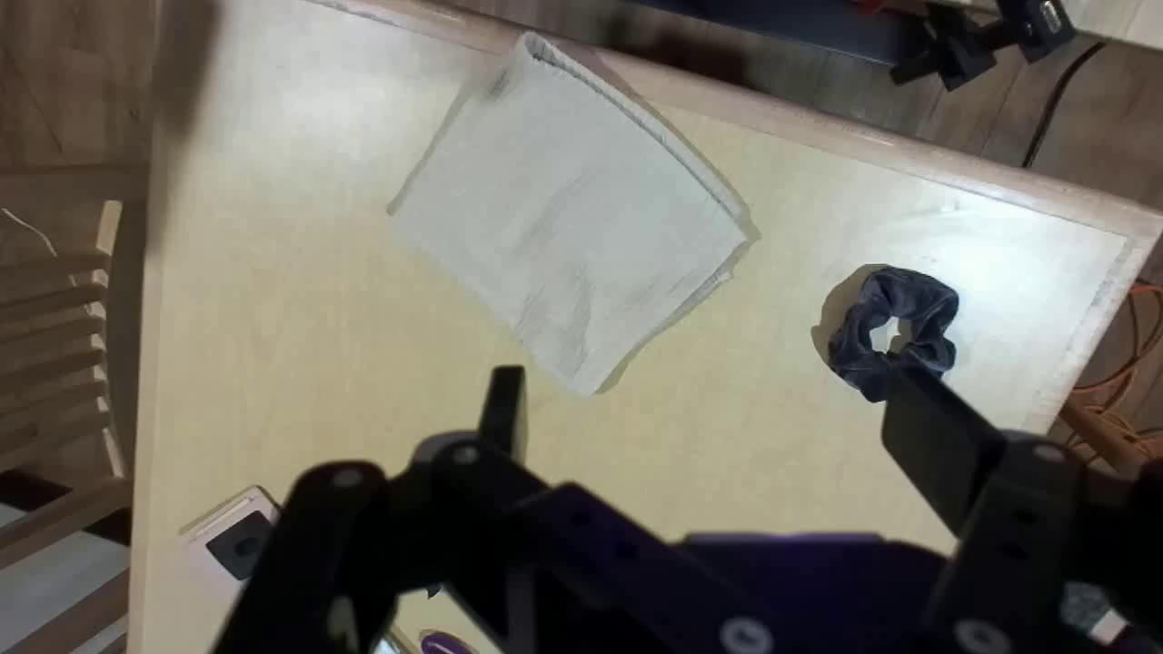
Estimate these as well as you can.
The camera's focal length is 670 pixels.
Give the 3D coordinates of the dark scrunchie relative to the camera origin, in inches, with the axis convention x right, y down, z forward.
(8.9, -1.0, 18.7)
